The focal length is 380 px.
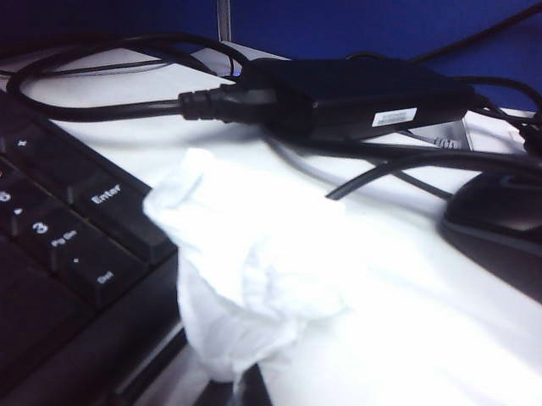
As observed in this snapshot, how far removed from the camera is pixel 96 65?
0.821ft

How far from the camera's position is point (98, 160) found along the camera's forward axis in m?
0.137

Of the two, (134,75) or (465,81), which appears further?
(465,81)

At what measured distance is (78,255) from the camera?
0.347 feet

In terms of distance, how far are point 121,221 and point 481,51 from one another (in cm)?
35.0

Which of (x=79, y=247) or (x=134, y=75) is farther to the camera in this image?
(x=134, y=75)

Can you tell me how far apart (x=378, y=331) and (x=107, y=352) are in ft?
0.244

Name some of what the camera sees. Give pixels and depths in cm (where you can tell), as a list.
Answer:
- cables [111,112]
- paper ball [246,271]: 9.2 cm

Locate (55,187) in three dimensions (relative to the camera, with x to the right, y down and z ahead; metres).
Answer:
(-0.071, -0.005, 0.124)

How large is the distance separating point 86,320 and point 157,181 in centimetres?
7.6

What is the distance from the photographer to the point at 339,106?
0.176 m

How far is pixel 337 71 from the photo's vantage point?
0.672 feet

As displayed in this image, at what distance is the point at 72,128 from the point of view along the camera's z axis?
0.187m

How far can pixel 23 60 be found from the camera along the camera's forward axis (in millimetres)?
256

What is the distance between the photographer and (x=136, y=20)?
0.369 metres

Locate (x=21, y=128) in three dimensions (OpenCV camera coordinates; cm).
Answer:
(-9.5, -2.8, 14.3)

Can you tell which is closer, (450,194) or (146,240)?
(146,240)

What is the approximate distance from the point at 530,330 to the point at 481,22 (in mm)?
305
